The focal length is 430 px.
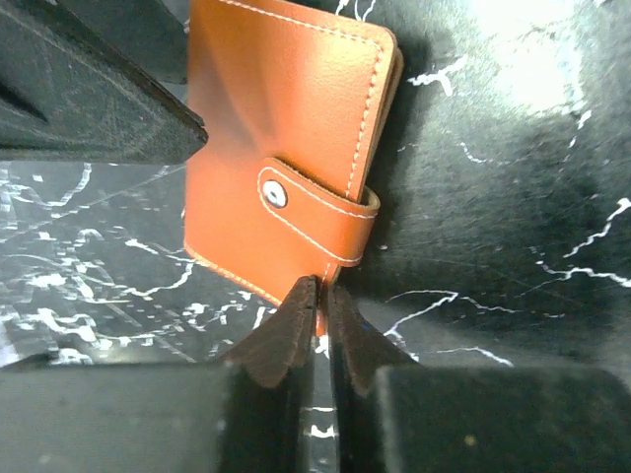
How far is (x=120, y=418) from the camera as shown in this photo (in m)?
0.031

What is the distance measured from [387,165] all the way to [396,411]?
103 millimetres

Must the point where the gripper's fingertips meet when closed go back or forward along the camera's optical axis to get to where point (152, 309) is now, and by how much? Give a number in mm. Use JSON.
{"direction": "forward", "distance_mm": 102}

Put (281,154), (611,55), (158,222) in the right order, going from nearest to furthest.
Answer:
(611,55), (281,154), (158,222)

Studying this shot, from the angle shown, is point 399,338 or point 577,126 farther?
point 399,338

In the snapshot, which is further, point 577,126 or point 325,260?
point 325,260

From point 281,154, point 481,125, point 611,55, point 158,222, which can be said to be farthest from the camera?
point 158,222

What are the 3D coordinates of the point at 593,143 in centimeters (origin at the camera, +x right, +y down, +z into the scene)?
(6.3, -2.1, 9.3)

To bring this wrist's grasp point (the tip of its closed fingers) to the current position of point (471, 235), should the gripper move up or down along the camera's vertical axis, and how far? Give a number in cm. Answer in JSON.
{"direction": "up", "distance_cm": 2.0}

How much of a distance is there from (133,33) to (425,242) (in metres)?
0.119

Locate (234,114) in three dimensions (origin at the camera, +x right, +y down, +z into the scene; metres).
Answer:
(-0.025, -0.038, 0.136)

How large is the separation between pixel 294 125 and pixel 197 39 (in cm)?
4.3

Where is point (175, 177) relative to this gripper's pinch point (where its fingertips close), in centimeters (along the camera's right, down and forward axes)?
(-6.6, -4.6, 4.5)

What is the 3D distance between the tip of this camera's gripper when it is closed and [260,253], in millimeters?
26

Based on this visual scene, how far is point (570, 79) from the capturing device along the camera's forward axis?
0.303 feet

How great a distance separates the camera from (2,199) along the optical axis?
0.348m

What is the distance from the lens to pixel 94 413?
3.2cm

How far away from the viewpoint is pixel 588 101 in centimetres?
9.2

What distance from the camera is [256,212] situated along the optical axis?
146mm

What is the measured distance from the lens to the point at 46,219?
11.97 inches

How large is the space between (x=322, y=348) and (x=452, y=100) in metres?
0.106

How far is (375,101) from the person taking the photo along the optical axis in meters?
0.107

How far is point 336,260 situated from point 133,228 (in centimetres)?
14.7

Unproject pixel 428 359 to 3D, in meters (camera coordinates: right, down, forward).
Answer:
(0.038, 0.041, 0.141)

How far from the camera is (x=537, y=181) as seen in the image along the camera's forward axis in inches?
4.06

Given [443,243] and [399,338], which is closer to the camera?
[443,243]

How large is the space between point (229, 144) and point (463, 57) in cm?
7.6
